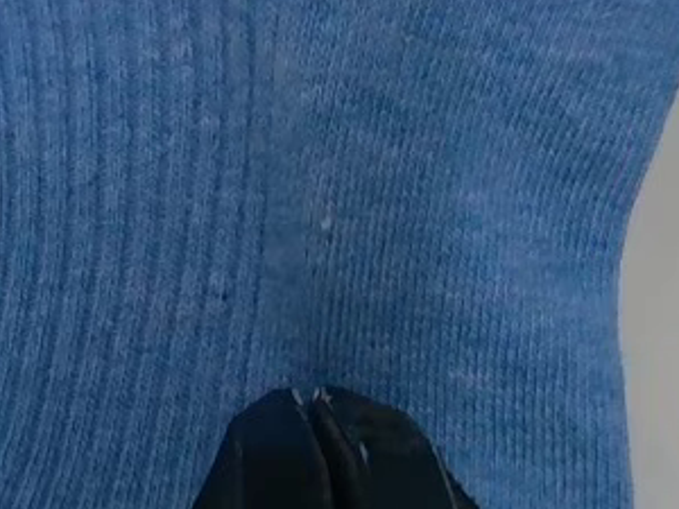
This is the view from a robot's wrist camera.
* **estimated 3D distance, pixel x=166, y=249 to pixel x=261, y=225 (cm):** 1
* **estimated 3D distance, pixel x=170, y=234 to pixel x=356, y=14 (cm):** 4
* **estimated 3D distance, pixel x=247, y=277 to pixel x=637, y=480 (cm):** 5
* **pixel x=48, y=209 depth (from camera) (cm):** 10
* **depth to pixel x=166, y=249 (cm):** 10
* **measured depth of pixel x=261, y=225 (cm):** 10
